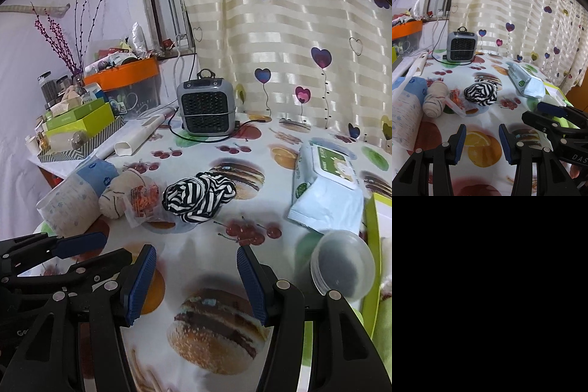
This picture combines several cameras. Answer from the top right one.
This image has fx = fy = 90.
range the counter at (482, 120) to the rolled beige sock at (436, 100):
105 millimeters
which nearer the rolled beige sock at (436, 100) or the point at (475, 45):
The rolled beige sock at (436, 100)
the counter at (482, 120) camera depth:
197 millimeters
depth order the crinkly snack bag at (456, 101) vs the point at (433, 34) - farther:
The point at (433, 34)
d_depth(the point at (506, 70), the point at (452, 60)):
72 millimeters
